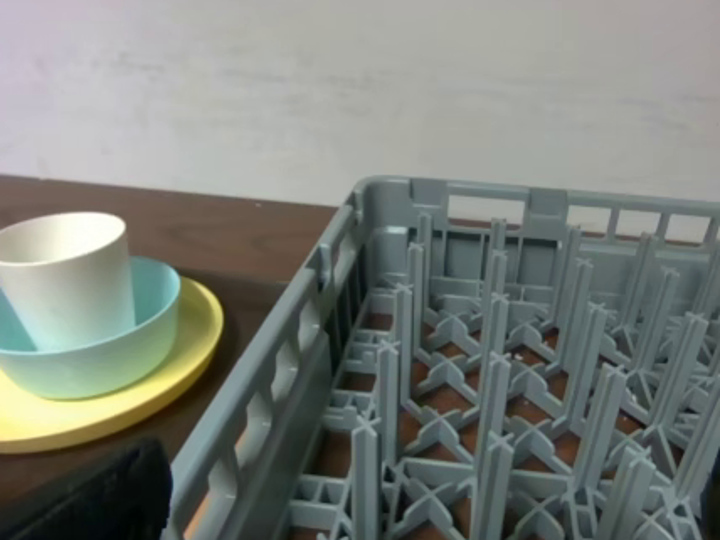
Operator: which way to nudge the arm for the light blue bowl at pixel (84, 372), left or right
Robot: Left, no doubt.
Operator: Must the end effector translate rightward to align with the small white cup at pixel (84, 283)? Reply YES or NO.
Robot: NO
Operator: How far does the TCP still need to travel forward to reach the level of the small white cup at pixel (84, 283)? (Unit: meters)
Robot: Around 0.214 m to go.
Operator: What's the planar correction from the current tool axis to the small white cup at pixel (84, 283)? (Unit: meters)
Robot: To line the gripper up with the small white cup at pixel (84, 283) in its own frame, it should move 0.204 m to the left and 0.058 m down.
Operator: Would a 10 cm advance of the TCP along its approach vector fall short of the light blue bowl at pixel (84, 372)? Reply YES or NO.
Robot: YES
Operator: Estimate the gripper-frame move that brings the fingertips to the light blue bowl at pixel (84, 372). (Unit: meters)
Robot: Shift 0.204 m to the left, 0.106 m down and 0.194 m forward.
